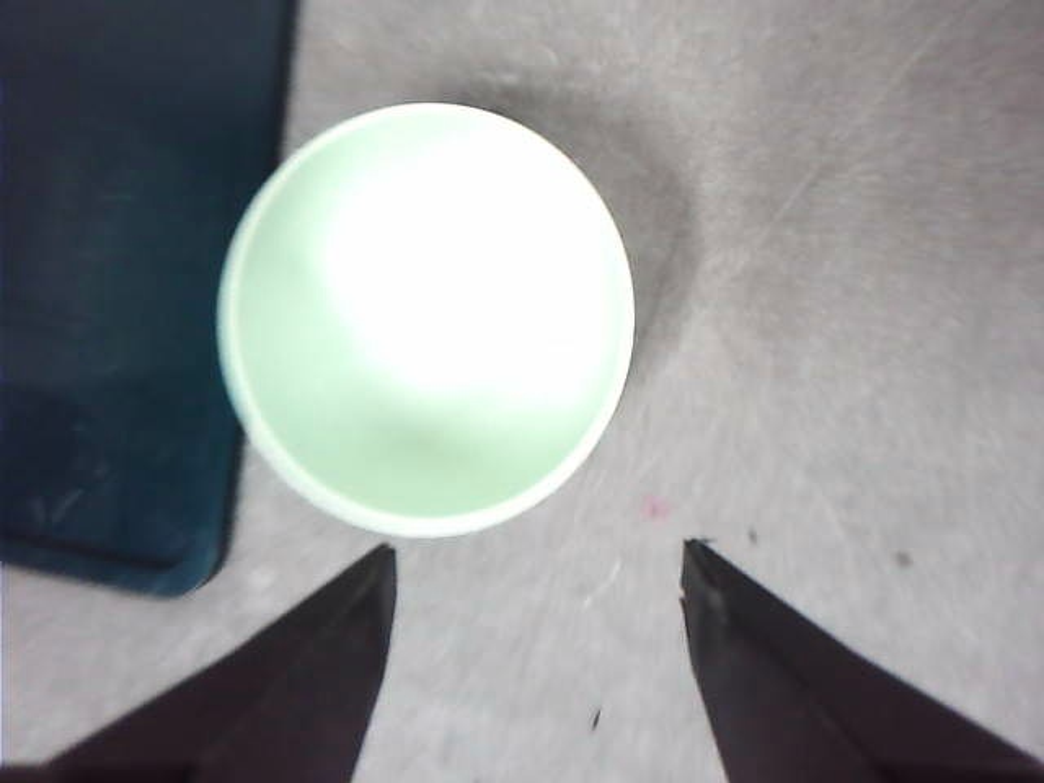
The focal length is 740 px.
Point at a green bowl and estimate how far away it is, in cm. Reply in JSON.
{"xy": [426, 309], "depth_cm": 29.4}
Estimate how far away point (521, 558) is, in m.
0.292
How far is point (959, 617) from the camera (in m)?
0.268
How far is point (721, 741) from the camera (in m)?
0.105
